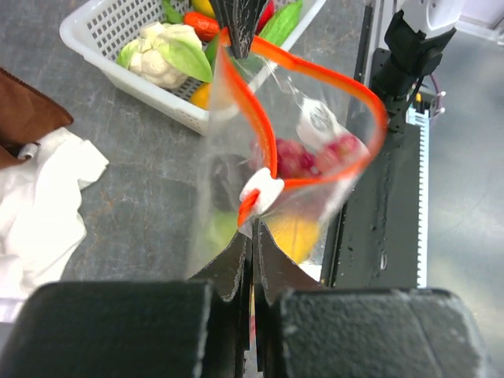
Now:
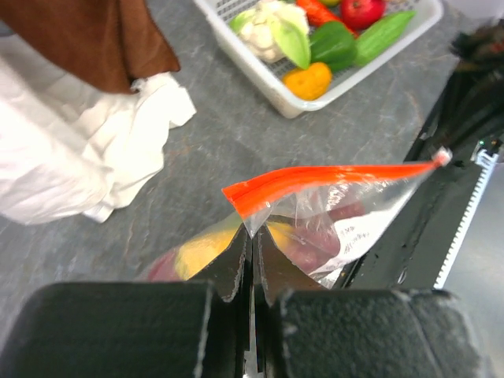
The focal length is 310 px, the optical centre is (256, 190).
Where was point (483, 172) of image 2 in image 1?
[422, 130]
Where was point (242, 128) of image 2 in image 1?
[166, 163]
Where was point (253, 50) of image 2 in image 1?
[150, 79]
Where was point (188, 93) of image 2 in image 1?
[95, 144]
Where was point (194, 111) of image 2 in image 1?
[107, 161]
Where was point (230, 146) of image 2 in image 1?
[157, 186]
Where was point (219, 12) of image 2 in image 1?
[103, 53]
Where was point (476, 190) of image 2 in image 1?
[421, 149]
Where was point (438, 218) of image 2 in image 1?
[396, 188]
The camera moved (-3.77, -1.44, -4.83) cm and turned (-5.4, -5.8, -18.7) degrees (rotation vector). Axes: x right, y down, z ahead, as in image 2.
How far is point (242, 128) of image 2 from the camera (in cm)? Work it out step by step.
In image 1: (166, 163)
Lens distortion: small
With the camera's turn undone = (166, 163) rotated by (5.4, 5.8, 18.7) degrees = (215, 112)
Shift in x = 215 − 242 = -27 px
Pixels from centre = 215 − 256 = -41 px
Depth = (focal length × move right − pixels from centre × move ahead) / shift = (310 × (-3.77) − (-41) × (-4.83)) / (-27) = (-1168.7 − 198.03) / (-27) = -1366.73 / (-27) = 50.6 cm
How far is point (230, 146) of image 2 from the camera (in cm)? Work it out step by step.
In image 1: (157, 186)
Lens distortion: small
With the camera's turn undone = (157, 186) rotated by (5.4, 5.8, 18.7) degrees = (200, 132)
Shift in x = 200 − 230 = -30 px
Pixels from centre = 200 − 256 = -56 px
Depth = (focal length × move right − pixels from centre × move ahead) / shift = (310 × (-3.77) − (-56) × (-4.83)) / (-30) = (-1168.7 − 270.48) / (-30) = -1439.18 / (-30) = 48.0 cm
